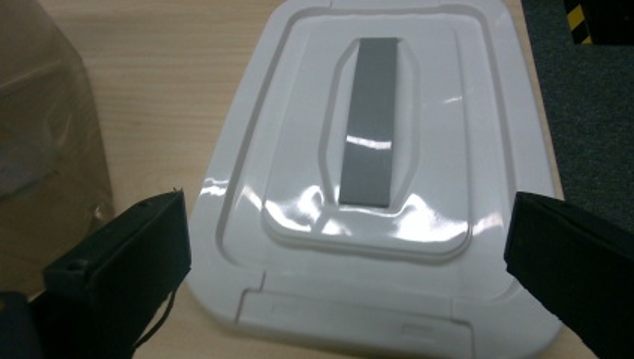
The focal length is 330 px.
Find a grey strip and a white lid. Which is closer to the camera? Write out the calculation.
Grey strip: at (367, 171), depth ≈ 16.6 cm
White lid: at (377, 278), depth ≈ 14.3 cm
Comparison: 14.3 < 16.6
Answer: white lid
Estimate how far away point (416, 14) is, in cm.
23.0
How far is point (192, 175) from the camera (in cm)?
19.3
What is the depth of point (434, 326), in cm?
12.8
